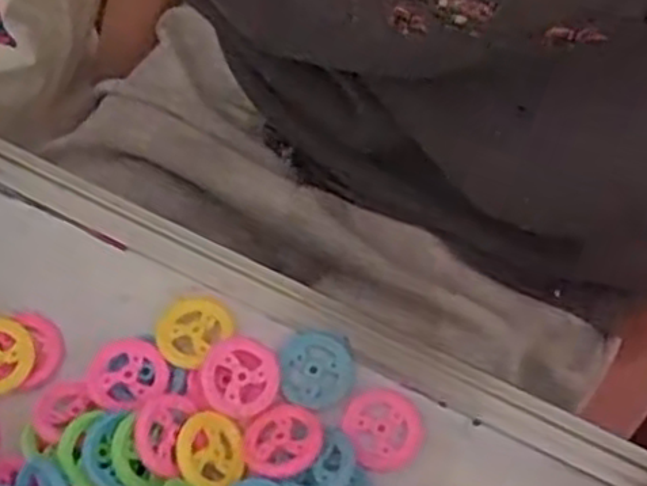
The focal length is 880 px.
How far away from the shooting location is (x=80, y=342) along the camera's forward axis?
35.9 centimetres

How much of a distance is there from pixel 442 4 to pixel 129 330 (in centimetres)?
17.9

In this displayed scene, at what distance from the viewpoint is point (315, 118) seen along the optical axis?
47.8 cm

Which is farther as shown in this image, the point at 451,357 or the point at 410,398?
the point at 451,357

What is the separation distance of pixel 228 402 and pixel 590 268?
211 millimetres

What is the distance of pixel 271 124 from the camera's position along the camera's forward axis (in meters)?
0.49

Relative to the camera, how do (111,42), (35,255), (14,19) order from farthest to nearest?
1. (111,42)
2. (14,19)
3. (35,255)

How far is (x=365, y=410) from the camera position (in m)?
0.34

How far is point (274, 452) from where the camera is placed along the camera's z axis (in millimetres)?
323

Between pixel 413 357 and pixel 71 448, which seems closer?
pixel 71 448

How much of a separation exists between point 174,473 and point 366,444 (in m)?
0.07

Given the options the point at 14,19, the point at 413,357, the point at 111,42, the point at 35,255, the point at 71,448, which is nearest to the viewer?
the point at 71,448

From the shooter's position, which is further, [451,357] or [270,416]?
[451,357]

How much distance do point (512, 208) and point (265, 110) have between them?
14.7cm

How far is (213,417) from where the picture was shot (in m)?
0.32

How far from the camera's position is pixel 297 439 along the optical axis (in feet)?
1.06

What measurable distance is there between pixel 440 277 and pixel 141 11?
0.877ft

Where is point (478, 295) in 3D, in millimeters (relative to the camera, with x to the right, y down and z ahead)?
(78, 26, 447)

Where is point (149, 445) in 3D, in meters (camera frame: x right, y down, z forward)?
(-0.061, 0.071, 0.310)

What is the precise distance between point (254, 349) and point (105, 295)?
0.240 ft

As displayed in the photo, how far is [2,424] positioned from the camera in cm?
33.2

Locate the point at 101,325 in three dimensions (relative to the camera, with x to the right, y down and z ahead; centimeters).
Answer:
(-9.1, 3.4, 36.3)

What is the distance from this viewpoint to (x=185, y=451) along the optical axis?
313 millimetres
